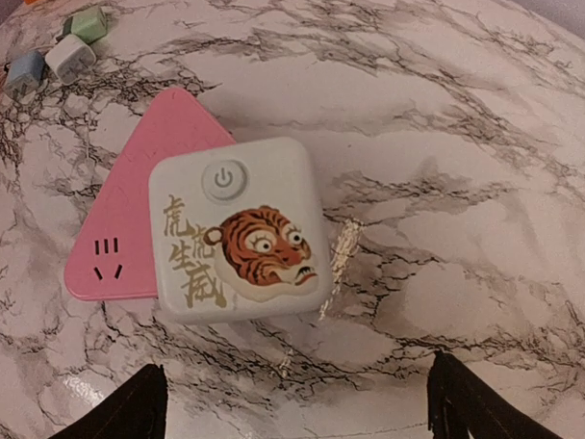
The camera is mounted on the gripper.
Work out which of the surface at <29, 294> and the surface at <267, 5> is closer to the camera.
The surface at <29, 294>
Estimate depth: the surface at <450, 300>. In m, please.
0.173 meters
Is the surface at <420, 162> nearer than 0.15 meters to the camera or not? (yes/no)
No
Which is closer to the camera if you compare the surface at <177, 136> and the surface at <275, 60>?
The surface at <177, 136>
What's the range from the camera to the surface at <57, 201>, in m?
0.211 meters
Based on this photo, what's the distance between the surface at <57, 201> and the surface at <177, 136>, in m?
0.130 meters
